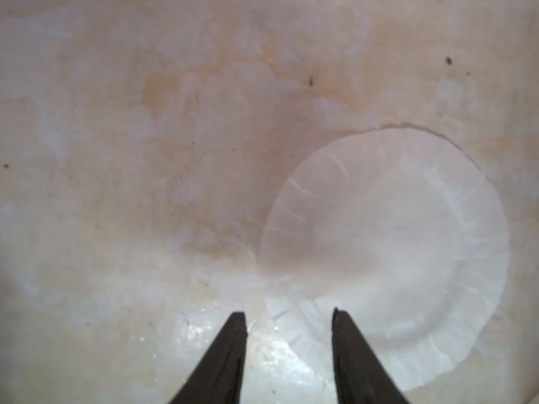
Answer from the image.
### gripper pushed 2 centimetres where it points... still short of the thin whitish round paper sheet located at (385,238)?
yes

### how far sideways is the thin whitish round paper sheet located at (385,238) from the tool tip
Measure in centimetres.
Looks like 4.9 centimetres right.

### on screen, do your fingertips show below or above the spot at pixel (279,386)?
In the frame, the fingertips are above the spot at pixel (279,386).

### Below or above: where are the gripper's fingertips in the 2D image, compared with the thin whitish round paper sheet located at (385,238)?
In the 2D image, the gripper's fingertips are below the thin whitish round paper sheet located at (385,238).

